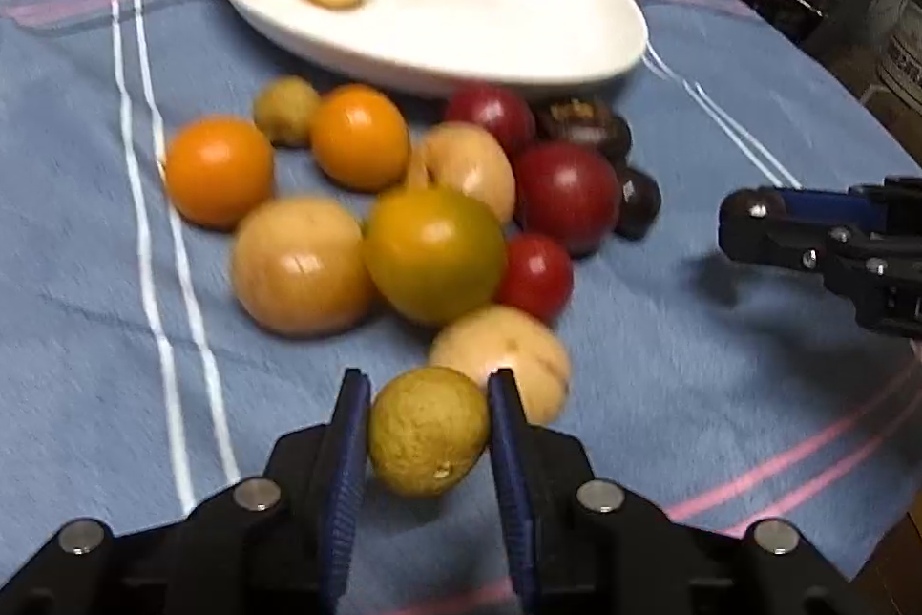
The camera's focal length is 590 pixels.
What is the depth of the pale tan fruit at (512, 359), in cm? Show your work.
Real size ≈ 3.7 cm
Edges: (452, 324), (567, 391)
Size in pixels = √((567 - 452)² + (391 - 324)²) = 133 px
Depth = focal length × real size / size in pixels = 590 × 3.7 / 133 = 16.4 cm
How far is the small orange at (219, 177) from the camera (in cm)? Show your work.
Real size ≈ 3.7 cm
Edges: (219, 117), (219, 229)
Size in pixels = 229 - 117 = 112 px
Depth = focal length × real size / size in pixels = 590 × 3.7 / 112 = 19.5 cm
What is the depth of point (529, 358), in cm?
15.2
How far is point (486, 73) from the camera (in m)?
0.229
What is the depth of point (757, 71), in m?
0.377
